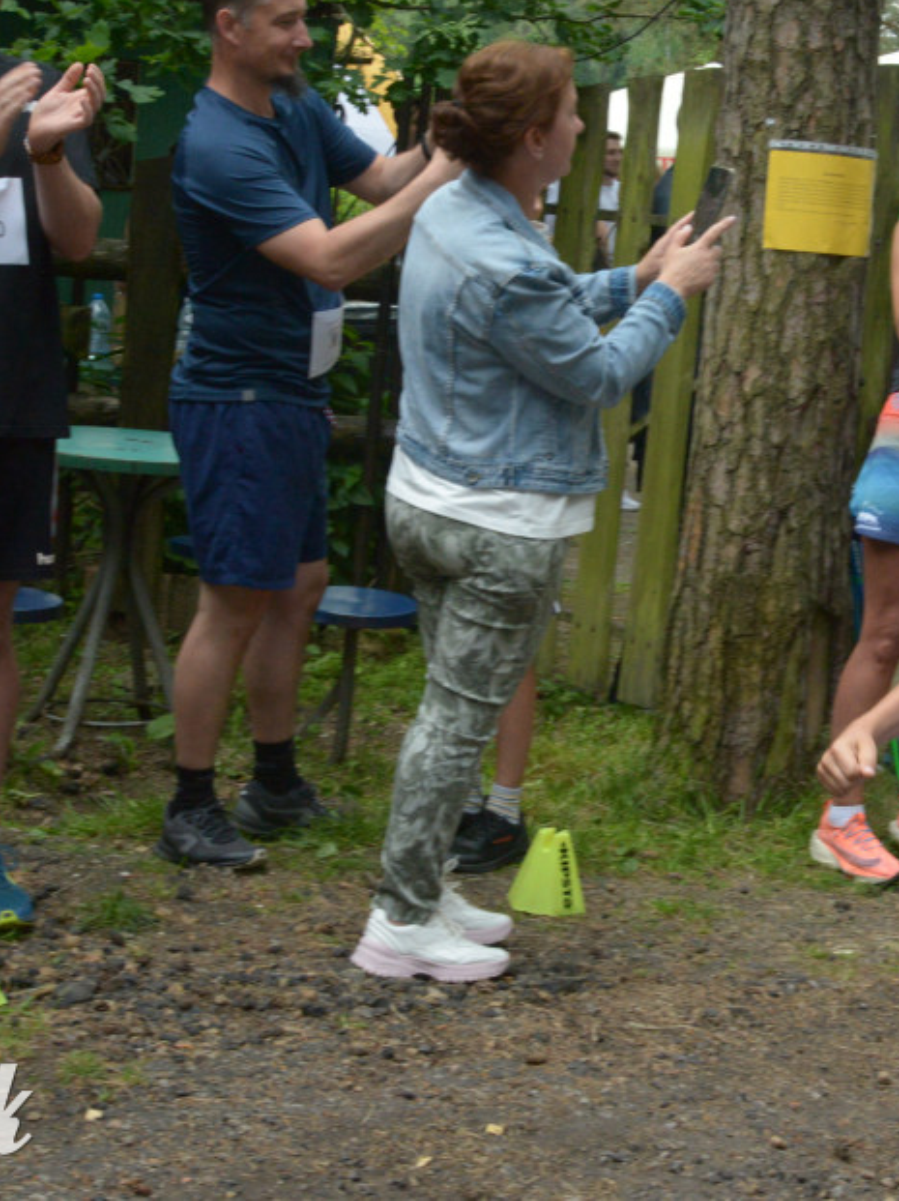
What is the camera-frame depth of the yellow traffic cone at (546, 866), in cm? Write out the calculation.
Edges: (546, 826), (546, 916)
True span across the view ≈ 23.0 cm
Apparent span = 916 − 826 = 90 px
Focal length ≈ 1860 px
Depth = focal length × true span / apparent span = 1860 × 23.0 / 90 = 475.3 cm
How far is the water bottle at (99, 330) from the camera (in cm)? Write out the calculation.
Edges: (101, 293), (98, 359)
True span across the view ≈ 27.4 cm
Apparent span = √((101 − 98)² + (359 − 293)²) = 66 px
Depth = focal length × true span / apparent span = 1860 × 27.4 / 66 = 772.2 cm
